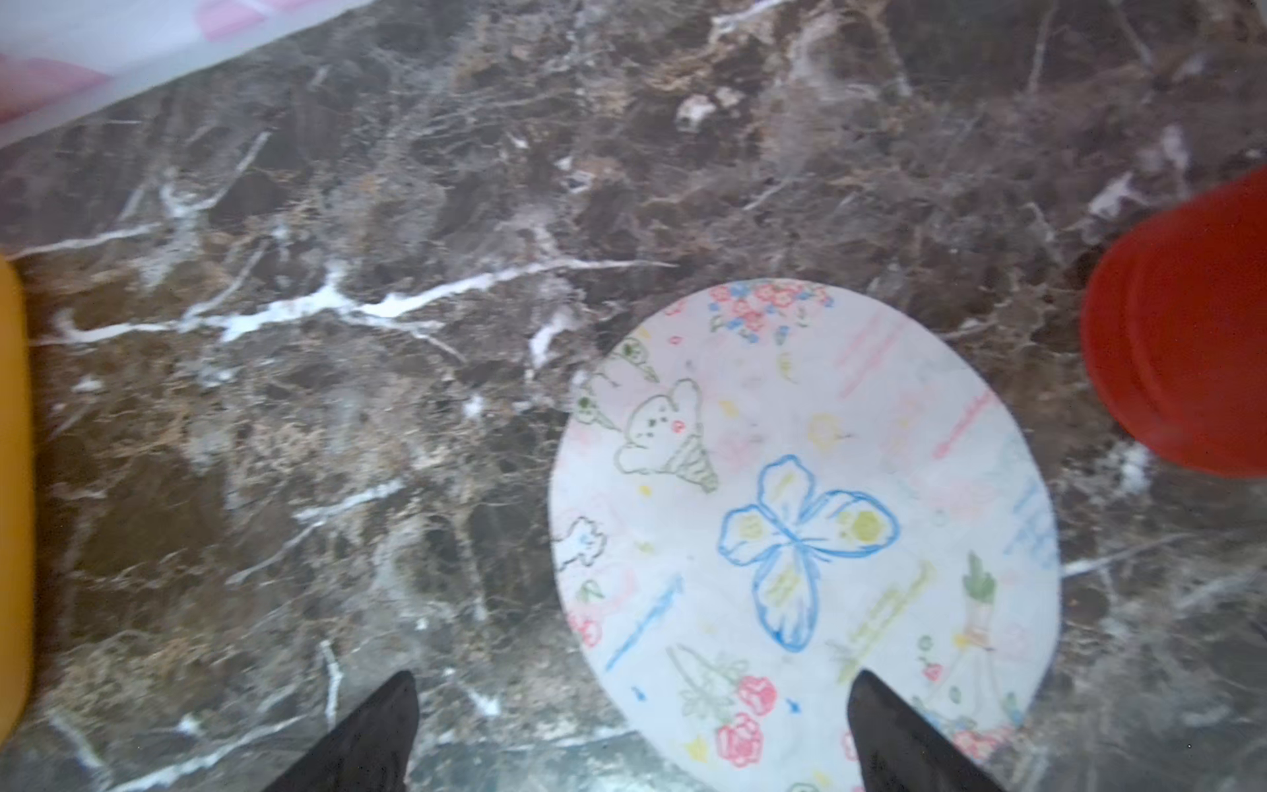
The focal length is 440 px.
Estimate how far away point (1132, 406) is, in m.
0.152
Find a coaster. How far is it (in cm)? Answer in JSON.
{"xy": [802, 523], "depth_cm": 16.3}
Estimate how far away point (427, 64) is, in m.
0.198
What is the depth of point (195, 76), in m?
0.210
